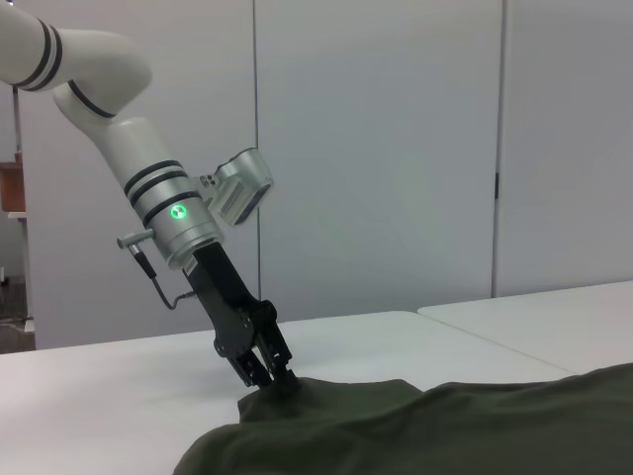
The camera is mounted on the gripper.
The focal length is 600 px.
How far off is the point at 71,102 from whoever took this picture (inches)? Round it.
Roughly 23 in from the viewpoint.

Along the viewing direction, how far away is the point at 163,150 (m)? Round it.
That's 0.59 m.

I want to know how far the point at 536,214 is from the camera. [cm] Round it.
About 106 cm from the camera.

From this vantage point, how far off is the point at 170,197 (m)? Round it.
It's roughly 0.57 m from the lens.

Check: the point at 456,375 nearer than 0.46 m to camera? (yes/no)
No

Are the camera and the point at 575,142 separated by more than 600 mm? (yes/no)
Yes

